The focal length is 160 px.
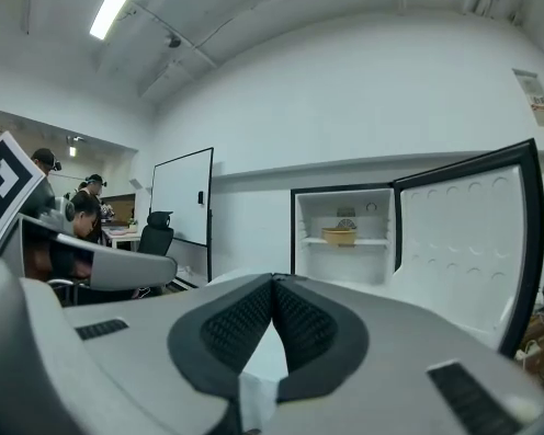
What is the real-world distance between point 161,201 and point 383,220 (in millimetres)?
2118

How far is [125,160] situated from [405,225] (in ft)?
12.752

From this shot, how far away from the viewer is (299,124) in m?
1.137

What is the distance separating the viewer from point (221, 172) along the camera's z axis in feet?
4.928

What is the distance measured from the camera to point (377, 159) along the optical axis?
0.950 meters

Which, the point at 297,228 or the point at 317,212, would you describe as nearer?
the point at 297,228

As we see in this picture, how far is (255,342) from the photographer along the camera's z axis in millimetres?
89

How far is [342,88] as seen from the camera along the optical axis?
968 millimetres

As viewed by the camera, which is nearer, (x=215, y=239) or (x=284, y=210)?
(x=284, y=210)

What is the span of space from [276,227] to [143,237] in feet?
4.167

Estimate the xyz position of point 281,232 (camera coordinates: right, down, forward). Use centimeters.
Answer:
(7.6, 12.7, 136.3)

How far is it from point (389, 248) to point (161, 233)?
156.0cm

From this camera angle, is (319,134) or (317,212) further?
(319,134)

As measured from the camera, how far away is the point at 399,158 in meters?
0.890

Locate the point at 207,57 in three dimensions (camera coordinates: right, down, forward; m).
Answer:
(-0.831, -1.989, 1.435)

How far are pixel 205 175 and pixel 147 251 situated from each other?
2.809ft

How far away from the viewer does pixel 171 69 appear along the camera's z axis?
156.4 centimetres

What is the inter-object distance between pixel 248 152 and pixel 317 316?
143.7 cm

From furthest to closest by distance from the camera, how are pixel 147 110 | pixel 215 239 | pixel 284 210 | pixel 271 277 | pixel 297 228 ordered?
1. pixel 147 110
2. pixel 215 239
3. pixel 284 210
4. pixel 297 228
5. pixel 271 277

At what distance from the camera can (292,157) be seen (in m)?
1.178

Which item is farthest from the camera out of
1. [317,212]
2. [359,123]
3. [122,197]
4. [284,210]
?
[122,197]

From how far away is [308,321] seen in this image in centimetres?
7.5

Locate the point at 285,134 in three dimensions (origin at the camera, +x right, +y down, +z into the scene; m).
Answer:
(0.109, -0.654, 1.195)
